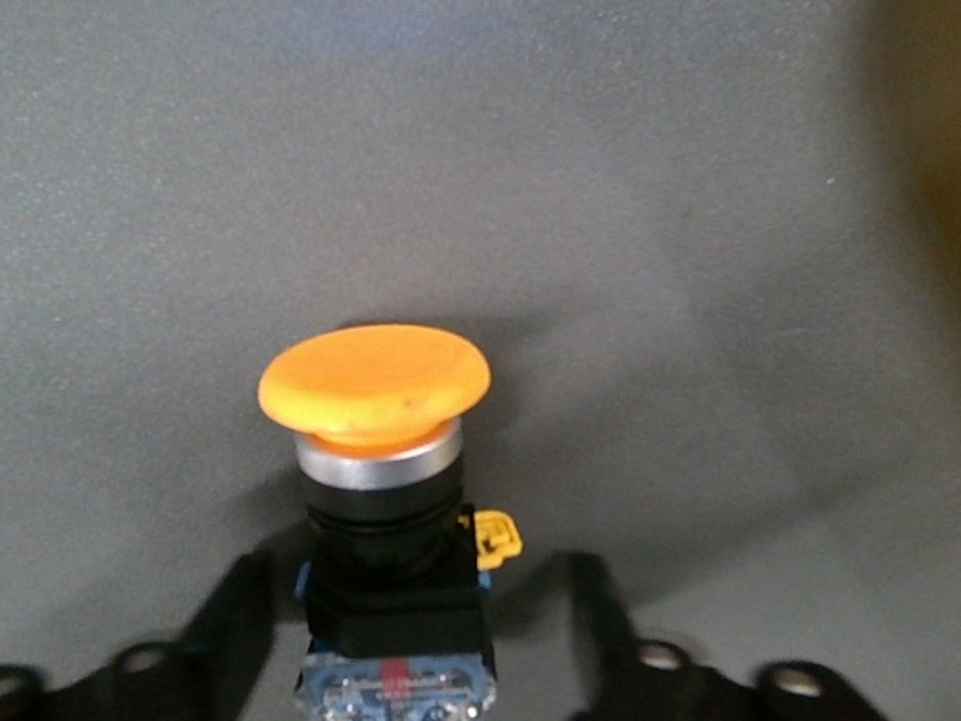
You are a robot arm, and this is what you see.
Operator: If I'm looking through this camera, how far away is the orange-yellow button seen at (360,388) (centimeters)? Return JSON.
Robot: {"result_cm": 11}
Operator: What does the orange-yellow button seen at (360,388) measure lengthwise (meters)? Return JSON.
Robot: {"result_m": 0.04}
